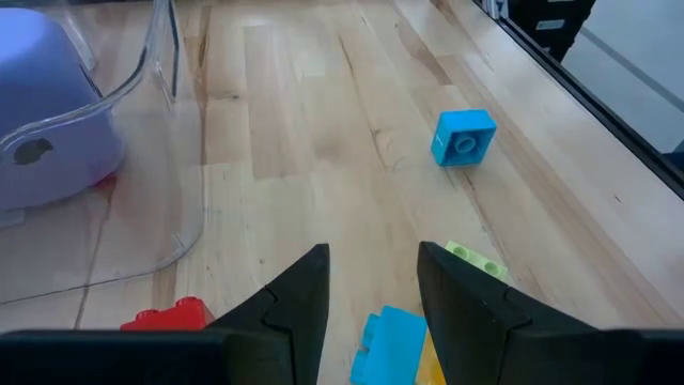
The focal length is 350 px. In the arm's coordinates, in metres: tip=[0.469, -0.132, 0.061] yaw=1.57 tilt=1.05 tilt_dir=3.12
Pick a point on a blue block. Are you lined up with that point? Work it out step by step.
Blue block: at (390, 342)
Spot straight below the gripper: (364, 314)
Error right in the image ≈ 0.009 m
Error up in the image ≈ -0.013 m
Image right, in the arm's axes = (cos(yaw), sin(yaw)) = (cos(1.57), sin(1.57)) = (0.001, 1.000)
Image up, in the arm's axes = (-sin(yaw), cos(yaw)) = (-1.000, 0.001)
Move = error right × image right + error up × image up = 0.009 × (0.001, 1.000) + (-0.013) × (-1.000, 0.001) = (0.013, 0.009) m
Target = tip + move = (0.469, -0.132) + (0.013, 0.009) = (0.482, -0.123) m
Length of the move = √(0.013² + 0.009²) = 0.016 m
Lined up (within 0.02 m)? 0.016 < 0.02, so yes
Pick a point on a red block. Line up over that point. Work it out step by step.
Red block: at (172, 314)
Spot straight below the gripper: (364, 314)
Error right in the image ≈ -0.079 m
Error up in the image ≈ -0.003 m
Image right, in the arm's axes = (cos(yaw), sin(yaw)) = (cos(1.57), sin(1.57)) = (0.001, 1.000)
Image up, in the arm's axes = (-sin(yaw), cos(yaw)) = (-1.000, 0.001)
Move = error right × image right + error up × image up = -0.079 × (0.001, 1.000) + (-0.003) × (-1.000, 0.001) = (0.003, -0.079) m
Target = tip + move = (0.469, -0.132) + (0.003, -0.079) = (0.472, -0.211) m
Length of the move = √(0.003² + (-0.079)²) = 0.079 m
Lined up already (within 0.02 m)? 0.079 ≥ 0.02, so no
